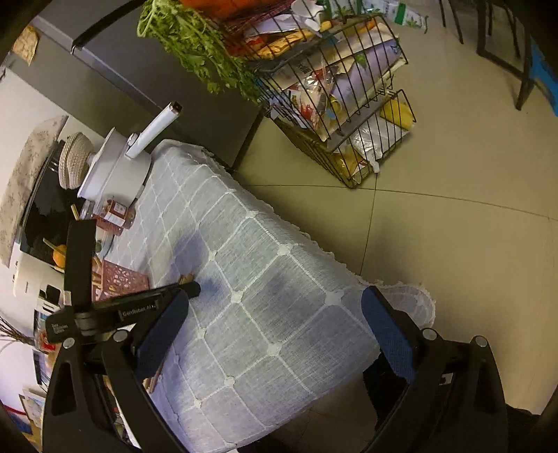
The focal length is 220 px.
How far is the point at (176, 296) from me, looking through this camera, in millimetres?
Looks like 86 millimetres.
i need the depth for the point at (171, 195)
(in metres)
I'd say 0.404 metres.
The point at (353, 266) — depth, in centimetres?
It's 48.7 centimetres away.
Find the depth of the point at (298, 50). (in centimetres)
21.3 centimetres from the camera.
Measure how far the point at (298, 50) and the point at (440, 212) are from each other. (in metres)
Roughly 0.464 metres in a straight line.
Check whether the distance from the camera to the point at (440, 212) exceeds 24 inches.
Nope.
